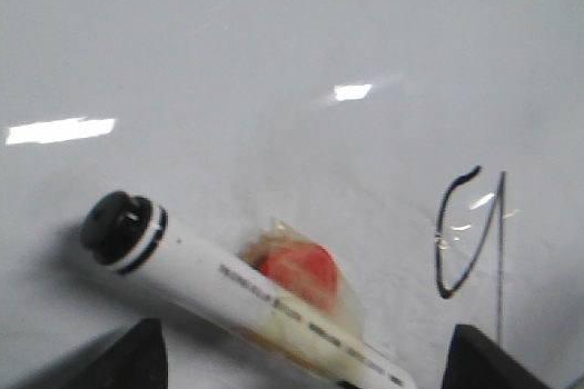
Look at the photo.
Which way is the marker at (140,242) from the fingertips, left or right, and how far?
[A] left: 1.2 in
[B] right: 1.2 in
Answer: [A] left: 1.2 in
